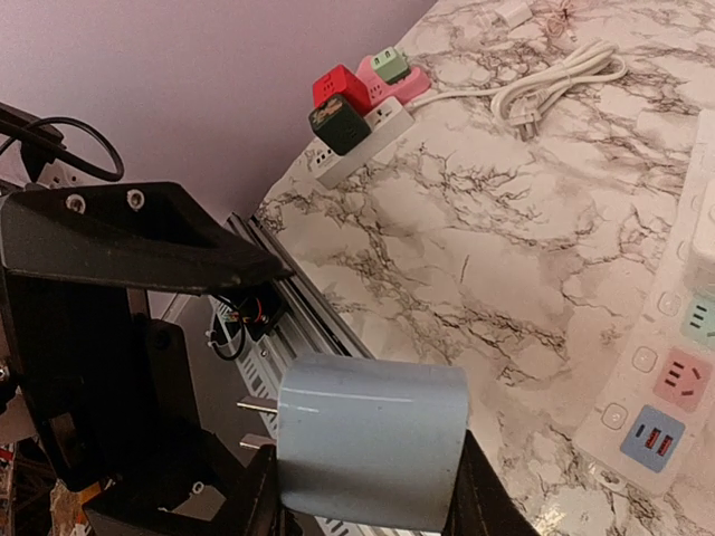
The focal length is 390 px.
What is the depth value of the spot at (113, 472) (m)? -> Maybe 0.117 m.
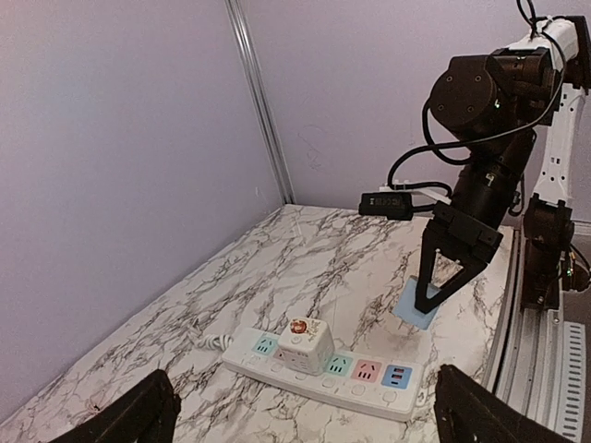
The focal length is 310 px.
What is the depth value of the spot at (331, 20) (m)? -> Maybe 0.673 m.
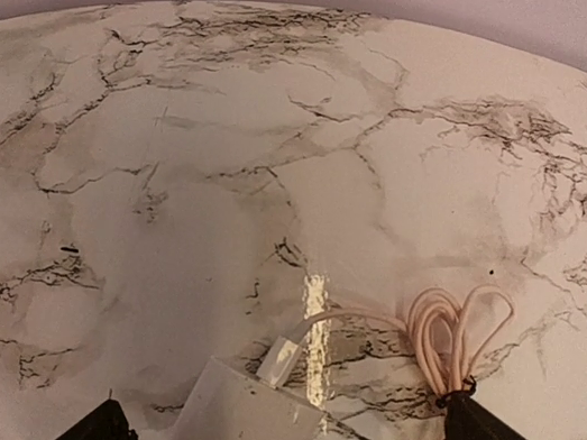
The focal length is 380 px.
What is the depth value of the spot at (354, 399) (m)? -> Maybe 0.135 m.
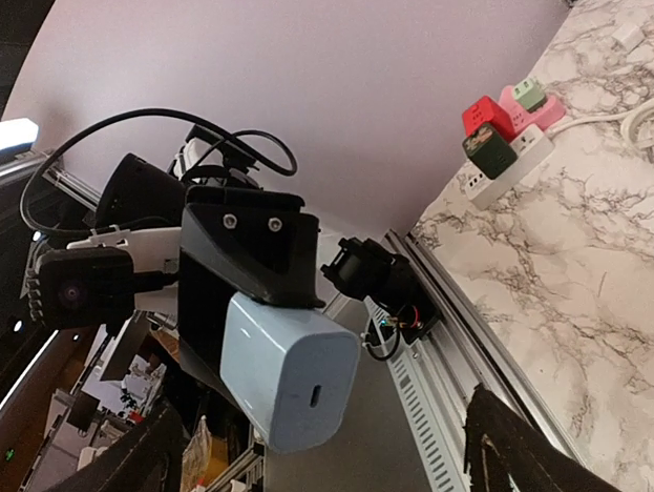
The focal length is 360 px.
What is the depth value of the spot at (479, 309) (m)? -> Maybe 0.438 m.
